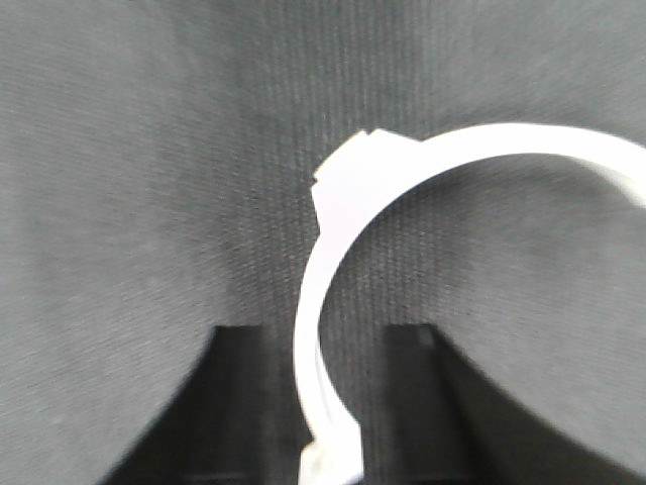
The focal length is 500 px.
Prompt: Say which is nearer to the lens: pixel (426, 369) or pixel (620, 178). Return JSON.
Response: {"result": "pixel (426, 369)"}

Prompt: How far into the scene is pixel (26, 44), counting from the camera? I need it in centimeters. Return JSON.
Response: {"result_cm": 14.4}

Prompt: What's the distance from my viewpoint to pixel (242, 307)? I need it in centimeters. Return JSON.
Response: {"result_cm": 15.8}

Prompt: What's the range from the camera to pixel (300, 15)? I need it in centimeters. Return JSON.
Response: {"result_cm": 13.7}

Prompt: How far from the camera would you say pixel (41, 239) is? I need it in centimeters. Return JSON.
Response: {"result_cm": 15.9}

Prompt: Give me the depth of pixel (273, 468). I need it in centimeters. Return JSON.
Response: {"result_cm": 13.9}

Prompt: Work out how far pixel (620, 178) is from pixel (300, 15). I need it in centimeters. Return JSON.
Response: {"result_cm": 9.4}

